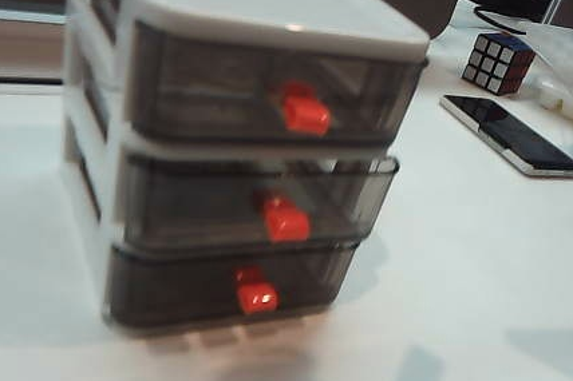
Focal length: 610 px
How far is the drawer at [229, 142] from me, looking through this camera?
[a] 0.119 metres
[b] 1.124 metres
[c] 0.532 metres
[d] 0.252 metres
d
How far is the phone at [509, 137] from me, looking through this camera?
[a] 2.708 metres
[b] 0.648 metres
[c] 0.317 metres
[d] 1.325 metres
b
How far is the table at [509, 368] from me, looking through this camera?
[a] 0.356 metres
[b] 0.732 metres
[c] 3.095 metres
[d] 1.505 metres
a
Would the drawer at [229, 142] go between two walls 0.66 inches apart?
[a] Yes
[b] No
b
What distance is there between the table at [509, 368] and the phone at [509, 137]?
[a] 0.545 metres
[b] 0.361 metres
b
